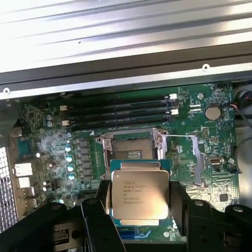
Q: distance between the cpu near (139, 194) and the green motherboard near (49, 141), in inches? Reply in plain English.
As the crow flies, the cpu near (139, 194) to the green motherboard near (49, 141) is 8.0 inches.
Depth-wise, the cpu near (139, 194) or the green motherboard near (49, 141): which comes first? Reply in plain English.
Out of the cpu near (139, 194) and the green motherboard near (49, 141), closest to the camera is the cpu.
What is the Euclidean distance between pixel (141, 231) and pixel (149, 211), in inches? Reply in plain English.
Pixel (149, 211) lies at a distance from pixel (141, 231) of about 7.4 inches.
